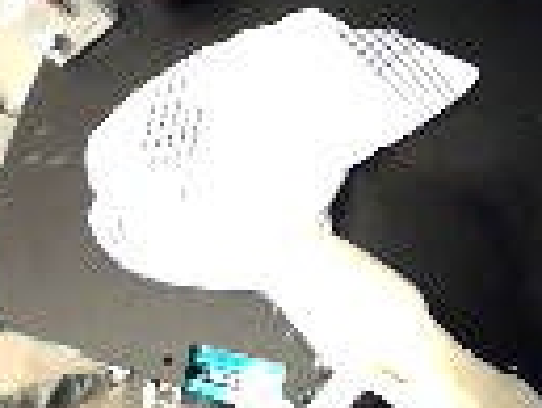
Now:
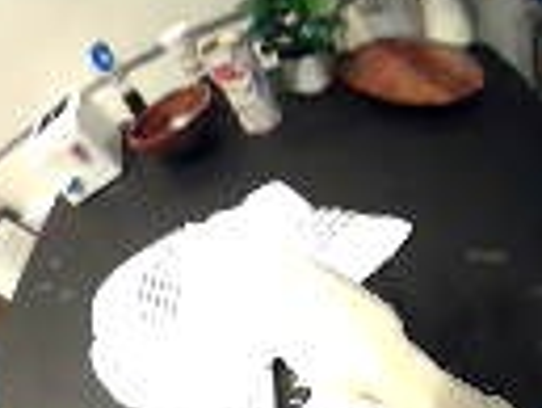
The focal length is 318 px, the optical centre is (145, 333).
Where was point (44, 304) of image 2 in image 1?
[32, 175]
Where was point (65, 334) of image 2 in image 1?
[59, 200]
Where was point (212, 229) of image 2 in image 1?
[234, 56]
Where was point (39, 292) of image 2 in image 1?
[26, 164]
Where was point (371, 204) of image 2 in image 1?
[428, 38]
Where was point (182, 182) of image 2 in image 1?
[191, 19]
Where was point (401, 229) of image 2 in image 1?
[465, 72]
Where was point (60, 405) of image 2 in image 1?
[58, 287]
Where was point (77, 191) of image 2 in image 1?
[63, 49]
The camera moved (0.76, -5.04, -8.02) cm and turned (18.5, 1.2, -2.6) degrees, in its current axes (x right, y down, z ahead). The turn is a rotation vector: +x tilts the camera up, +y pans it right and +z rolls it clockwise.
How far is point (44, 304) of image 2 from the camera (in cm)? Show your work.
In image 1: (32, 175)
Lens distortion: too large to triangulate
Depth by eye ≈ 68.0 cm
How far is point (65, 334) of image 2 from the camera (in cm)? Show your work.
In image 1: (59, 200)
Lens distortion: too large to triangulate
Depth by eye ≈ 59.4 cm
